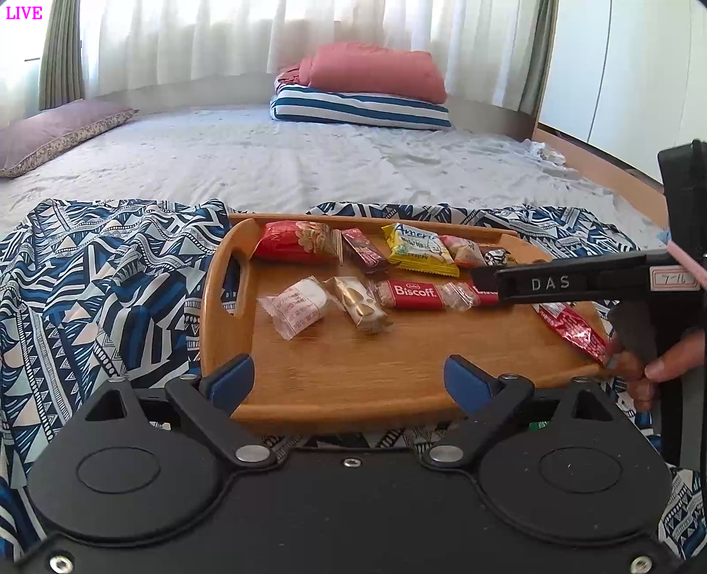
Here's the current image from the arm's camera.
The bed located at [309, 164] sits 24 inches from the camera.
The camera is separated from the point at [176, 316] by 9 inches.
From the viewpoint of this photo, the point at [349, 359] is 9 inches away.
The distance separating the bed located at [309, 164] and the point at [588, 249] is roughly 22 inches.
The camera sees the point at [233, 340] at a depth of 9 inches.
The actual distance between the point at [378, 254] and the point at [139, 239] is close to 10 inches.
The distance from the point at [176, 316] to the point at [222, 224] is 7 inches.
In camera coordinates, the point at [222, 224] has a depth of 15 inches.
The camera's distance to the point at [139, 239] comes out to 11 inches.
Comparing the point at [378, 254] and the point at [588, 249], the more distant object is the point at [588, 249].
